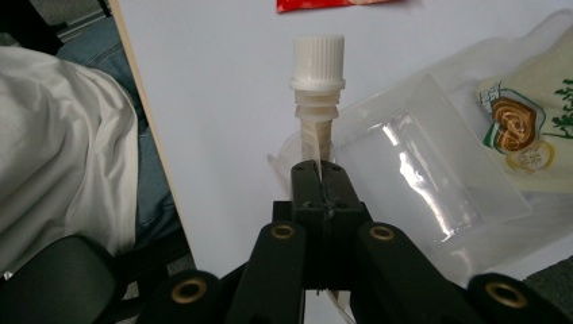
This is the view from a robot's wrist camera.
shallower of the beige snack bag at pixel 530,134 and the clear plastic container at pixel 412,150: the beige snack bag
